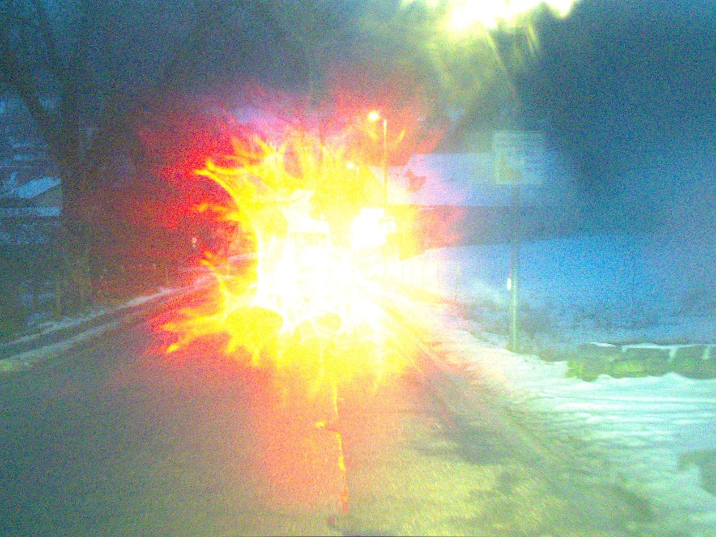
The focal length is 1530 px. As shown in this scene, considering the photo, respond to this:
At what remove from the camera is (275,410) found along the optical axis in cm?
1398

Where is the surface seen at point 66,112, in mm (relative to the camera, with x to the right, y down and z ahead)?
(-8776, -4652, 46014)

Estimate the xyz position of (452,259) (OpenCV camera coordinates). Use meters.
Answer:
(4.44, -0.44, 72.40)

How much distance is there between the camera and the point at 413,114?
72.1 m

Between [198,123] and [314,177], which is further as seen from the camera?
[314,177]

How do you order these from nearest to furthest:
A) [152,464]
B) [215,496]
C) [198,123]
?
[215,496]
[152,464]
[198,123]

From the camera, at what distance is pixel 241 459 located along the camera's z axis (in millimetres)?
10898

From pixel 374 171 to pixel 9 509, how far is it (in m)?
63.7

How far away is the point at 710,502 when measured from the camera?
8.55m

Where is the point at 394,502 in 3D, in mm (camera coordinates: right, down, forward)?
(213, 1373, 9059)

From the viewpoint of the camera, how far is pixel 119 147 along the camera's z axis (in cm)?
4636

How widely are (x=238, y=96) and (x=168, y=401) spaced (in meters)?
38.2

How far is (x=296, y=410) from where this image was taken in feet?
46.0

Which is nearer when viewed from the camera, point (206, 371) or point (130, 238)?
point (206, 371)

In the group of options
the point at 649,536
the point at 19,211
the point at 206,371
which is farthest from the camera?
the point at 19,211

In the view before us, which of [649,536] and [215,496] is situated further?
[215,496]

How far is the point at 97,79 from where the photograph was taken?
47.0m

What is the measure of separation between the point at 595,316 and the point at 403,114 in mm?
40136

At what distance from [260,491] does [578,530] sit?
2121 mm

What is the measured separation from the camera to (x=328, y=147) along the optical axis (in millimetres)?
72316

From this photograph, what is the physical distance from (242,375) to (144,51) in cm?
2826

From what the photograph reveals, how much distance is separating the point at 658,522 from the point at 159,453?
4.24 meters

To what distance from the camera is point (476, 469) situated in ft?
34.2
